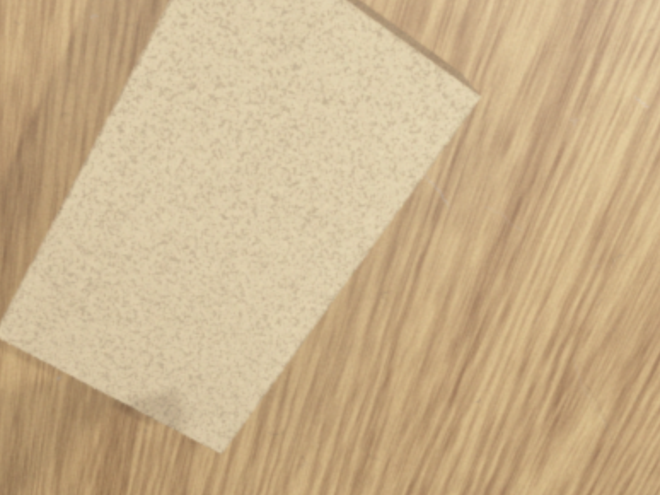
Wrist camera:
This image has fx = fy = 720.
What's the front-to-back distance from the box located at (232, 186) to the surface at (507, 429), relative to the camera?
[A] 8.4cm
[B] 4.3cm
Answer: [A] 8.4cm
Let me know the depth of the surface at (389, 12).
[A] 16.0cm
[B] 24.7cm
Answer: [B] 24.7cm
Checking: how far is the surface at (389, 12) from the box located at (232, 186)?
[A] 8.3cm
[B] 18.7cm
[C] 12.5cm
Answer: [A] 8.3cm
Check whether the surface at (432, 359) lies at a greater depth than the surface at (166, 82).
[A] Yes
[B] No
Answer: [A] Yes
What's the distance to the surface at (140, 301) from the camera position?
[A] 40.3cm
[B] 23.9cm
Answer: [B] 23.9cm
depth from camera for the surface at (326, 388)
[A] 30.4cm
[B] 11.9cm
[C] 7.5cm
[D] 19.0cm
Answer: [A] 30.4cm
